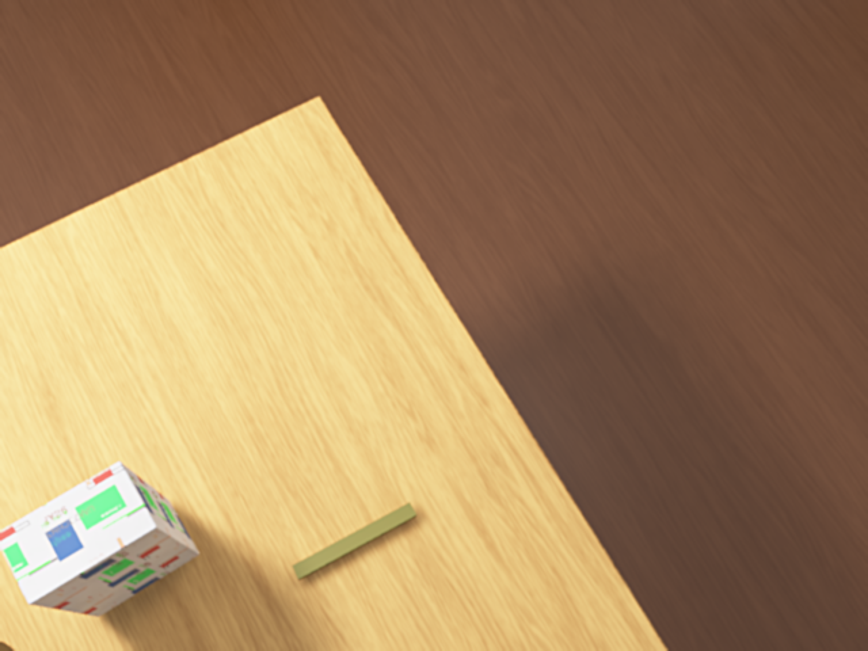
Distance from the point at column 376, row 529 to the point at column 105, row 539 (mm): 261 mm
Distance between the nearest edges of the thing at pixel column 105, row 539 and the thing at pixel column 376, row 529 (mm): 85 mm
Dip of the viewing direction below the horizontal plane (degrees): 71 deg
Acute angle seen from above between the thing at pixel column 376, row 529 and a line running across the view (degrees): 29 deg
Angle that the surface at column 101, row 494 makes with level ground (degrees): 0 deg
